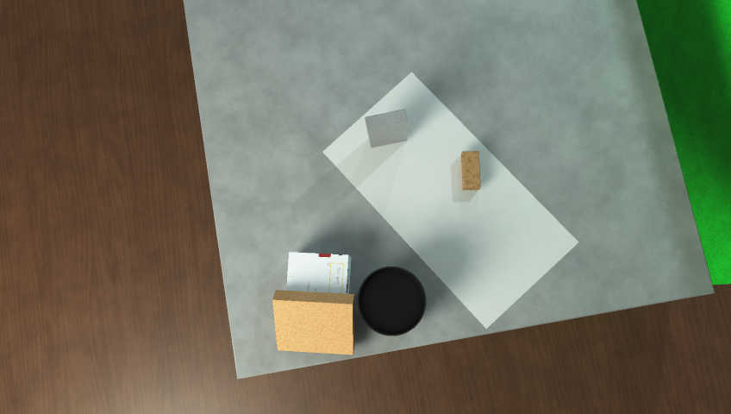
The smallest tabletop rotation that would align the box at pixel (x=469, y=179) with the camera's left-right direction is 89 deg.
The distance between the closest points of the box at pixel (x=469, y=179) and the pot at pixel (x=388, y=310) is 0.160 m.
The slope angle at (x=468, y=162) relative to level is 0 deg.
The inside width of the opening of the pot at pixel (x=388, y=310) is 0.097 m.
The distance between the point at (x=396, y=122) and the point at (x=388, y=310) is 0.296 m.
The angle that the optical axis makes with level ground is 81 deg.
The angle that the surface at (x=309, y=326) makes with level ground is 40 deg.
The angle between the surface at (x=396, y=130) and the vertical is 0 deg.
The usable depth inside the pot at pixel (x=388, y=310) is 0.074 m.
